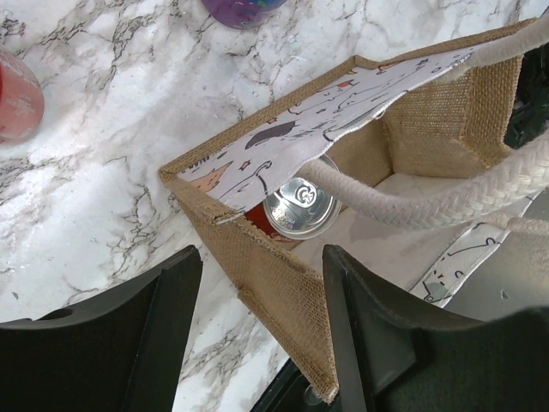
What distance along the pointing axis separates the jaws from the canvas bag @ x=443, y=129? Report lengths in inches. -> 4.6 inches
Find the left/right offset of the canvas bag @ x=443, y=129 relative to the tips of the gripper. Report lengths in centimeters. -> 12.8 centimeters to the right
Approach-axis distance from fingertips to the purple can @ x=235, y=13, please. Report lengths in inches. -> 7.1 inches
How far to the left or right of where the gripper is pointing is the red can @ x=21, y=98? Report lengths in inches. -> 5.0 inches to the left
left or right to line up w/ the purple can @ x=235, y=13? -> Left
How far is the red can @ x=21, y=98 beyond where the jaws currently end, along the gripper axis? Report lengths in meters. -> 0.076 meters
